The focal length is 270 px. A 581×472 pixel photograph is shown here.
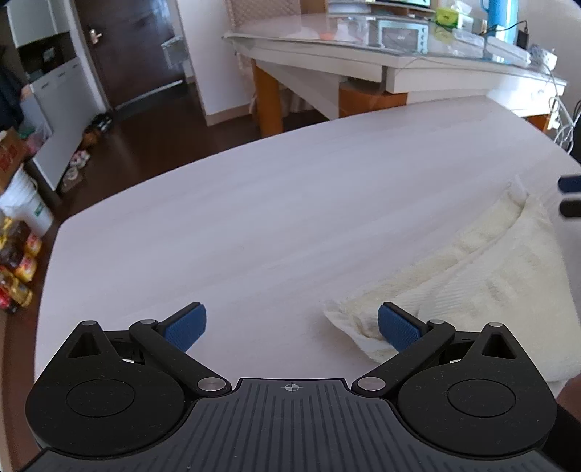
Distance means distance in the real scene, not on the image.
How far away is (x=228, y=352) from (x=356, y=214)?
14.9cm

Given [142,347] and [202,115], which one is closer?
[142,347]

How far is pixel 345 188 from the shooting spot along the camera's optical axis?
24.8 centimetres

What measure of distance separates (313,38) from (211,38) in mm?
1413

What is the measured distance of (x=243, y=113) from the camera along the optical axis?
1.770 meters

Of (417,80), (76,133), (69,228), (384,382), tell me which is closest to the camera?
(384,382)

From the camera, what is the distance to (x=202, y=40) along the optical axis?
1268 mm

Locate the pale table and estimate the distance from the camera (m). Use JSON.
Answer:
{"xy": [254, 218], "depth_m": 0.234}

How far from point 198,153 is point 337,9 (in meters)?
1.309

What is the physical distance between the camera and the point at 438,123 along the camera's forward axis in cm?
32.3

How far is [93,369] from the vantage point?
0.174 feet

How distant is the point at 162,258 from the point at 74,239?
148 mm

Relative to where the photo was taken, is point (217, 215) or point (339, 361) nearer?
point (339, 361)

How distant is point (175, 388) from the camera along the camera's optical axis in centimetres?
5.5

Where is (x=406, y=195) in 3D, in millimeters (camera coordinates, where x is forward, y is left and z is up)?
(234, -107, 42)

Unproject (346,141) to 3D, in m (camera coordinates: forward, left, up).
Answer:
(0.301, -0.066, 0.117)

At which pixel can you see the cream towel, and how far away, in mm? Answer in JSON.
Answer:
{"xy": [472, 272], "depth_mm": 172}

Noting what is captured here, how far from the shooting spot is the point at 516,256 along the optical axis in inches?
6.98

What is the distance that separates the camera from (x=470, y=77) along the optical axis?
0.339 metres
